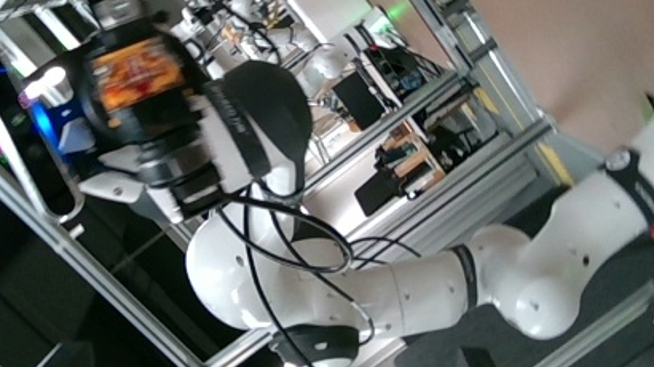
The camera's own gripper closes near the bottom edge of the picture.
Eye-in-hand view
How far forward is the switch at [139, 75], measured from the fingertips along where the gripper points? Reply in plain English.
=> Along the gripper's pointing direction, the switch at [139, 75] lies ahead of the fingertips by 21.1 cm.
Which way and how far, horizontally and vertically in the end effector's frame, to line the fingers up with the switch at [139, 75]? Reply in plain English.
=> In the gripper's frame, pointing the fingers straight at the switch at [139, 75] calls for a shift of 9.5 cm left and 7.1 cm up.
